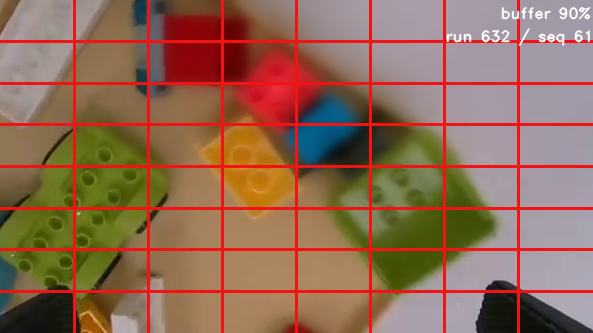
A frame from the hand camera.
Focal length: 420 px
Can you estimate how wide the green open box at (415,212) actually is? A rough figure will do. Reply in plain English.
It measures about 7 cm.

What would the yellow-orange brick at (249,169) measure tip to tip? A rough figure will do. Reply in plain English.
It measures roughly 5 cm.

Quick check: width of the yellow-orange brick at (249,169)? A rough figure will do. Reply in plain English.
Somewhere near 3 cm.

